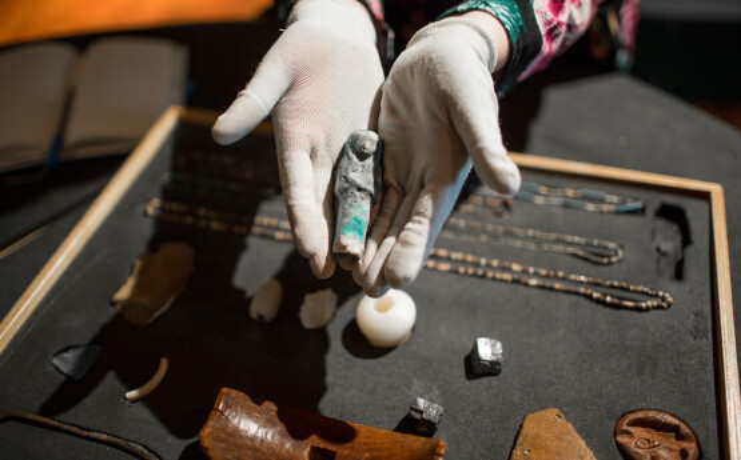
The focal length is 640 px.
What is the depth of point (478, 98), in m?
0.345
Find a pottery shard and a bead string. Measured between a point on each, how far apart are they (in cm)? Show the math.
Pottery shard: pixel (155, 283), depth ≈ 46.3 cm
Bead string: pixel (441, 255), depth ≈ 48.5 cm
Difference in the image plane ≈ 21.1 cm
Depth difference = 48.5 − 46.3 = 2.2 cm
Straight-line distance = √(difference in the image plane² + depth difference²) = √(21.1² + 2.2²) = 21.2 cm
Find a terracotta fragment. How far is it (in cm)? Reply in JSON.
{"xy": [549, 439], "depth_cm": 38.7}
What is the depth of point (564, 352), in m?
0.431
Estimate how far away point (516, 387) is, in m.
0.418
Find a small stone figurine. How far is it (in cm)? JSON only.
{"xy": [357, 191], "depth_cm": 37.5}
